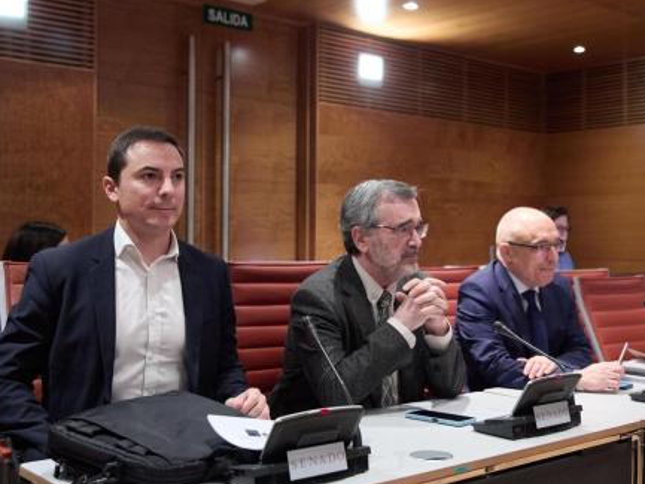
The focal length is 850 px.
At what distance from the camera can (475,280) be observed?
115 inches

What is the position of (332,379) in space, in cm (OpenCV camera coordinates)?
(3, 34, 214)

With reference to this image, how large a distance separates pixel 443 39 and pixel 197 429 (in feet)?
21.6

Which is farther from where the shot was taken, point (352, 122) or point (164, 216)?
point (352, 122)

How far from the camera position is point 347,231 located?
2.43 m

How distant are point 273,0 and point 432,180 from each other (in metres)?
2.43

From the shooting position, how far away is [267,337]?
2902 mm

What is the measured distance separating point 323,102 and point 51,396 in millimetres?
5365

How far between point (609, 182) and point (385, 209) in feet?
22.0

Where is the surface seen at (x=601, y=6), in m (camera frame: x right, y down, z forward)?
(2.14, -1.81, 6.43)

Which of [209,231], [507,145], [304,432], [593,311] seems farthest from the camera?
[507,145]

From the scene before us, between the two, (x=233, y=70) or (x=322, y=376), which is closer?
(x=322, y=376)

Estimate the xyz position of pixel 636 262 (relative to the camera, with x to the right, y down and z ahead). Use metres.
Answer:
(3.08, 0.21, 8.20)

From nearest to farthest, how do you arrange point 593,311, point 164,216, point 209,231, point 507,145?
point 164,216 < point 593,311 < point 209,231 < point 507,145

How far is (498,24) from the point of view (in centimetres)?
707

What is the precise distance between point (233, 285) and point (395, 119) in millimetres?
5129

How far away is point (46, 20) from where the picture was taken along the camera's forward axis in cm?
585

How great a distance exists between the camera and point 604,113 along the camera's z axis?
856 centimetres

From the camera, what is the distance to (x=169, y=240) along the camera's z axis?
2219 millimetres

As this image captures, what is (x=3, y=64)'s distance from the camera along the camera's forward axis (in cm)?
568

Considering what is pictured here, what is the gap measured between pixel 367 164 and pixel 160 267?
17.8 feet

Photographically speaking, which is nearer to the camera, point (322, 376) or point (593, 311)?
point (322, 376)

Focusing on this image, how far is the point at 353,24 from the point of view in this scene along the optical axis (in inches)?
281
